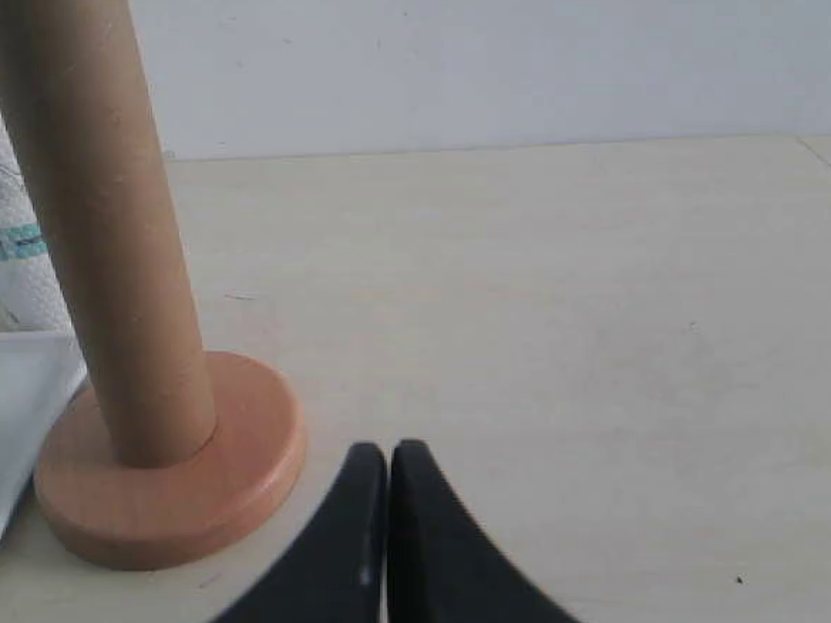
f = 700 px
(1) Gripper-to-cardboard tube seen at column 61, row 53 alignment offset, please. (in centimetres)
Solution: left: 10.3, up: 6.8
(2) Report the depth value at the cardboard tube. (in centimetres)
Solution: 22.5
